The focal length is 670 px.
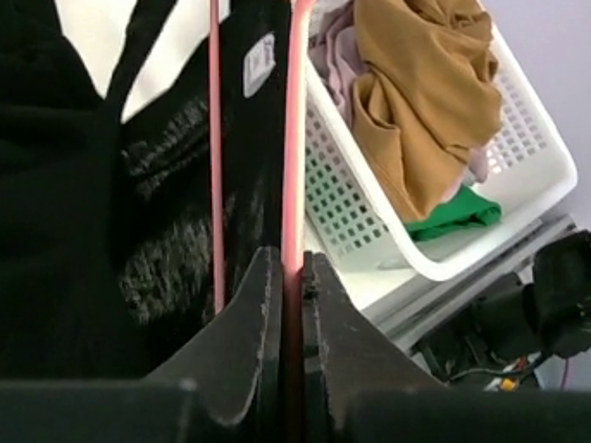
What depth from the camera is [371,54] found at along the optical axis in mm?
537

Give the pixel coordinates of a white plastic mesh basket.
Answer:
(512, 154)

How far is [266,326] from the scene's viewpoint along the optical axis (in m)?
0.10

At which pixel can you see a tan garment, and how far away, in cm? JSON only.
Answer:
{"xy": [426, 50], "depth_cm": 51.6}

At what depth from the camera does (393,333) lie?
59.9cm

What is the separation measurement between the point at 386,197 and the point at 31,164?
24.8 centimetres

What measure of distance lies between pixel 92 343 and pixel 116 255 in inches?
2.14

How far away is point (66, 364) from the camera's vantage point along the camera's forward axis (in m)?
0.37

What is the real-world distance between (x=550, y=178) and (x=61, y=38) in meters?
0.52

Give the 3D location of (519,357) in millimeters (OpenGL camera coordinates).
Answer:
(210, -127, -635)

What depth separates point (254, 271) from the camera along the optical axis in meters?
0.13

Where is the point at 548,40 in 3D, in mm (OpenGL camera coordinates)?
(332, 237, -859)

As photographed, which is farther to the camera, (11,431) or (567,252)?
(567,252)

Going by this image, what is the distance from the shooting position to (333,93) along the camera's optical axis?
0.53 metres

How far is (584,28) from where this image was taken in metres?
0.83

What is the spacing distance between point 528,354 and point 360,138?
0.28m

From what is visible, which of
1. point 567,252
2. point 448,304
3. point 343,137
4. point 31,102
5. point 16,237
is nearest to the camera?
point 16,237

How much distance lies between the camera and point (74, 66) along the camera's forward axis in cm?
44.7

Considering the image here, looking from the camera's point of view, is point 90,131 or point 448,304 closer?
point 90,131
